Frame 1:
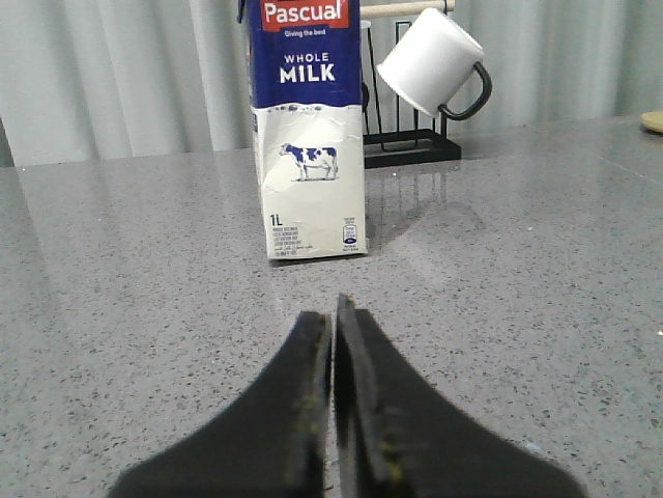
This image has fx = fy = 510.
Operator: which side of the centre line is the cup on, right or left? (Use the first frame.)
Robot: right
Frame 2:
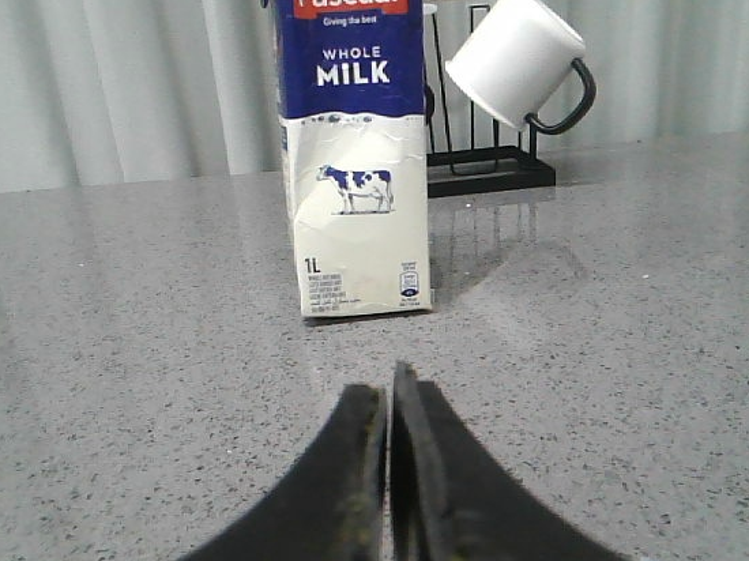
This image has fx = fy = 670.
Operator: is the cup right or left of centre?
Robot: right
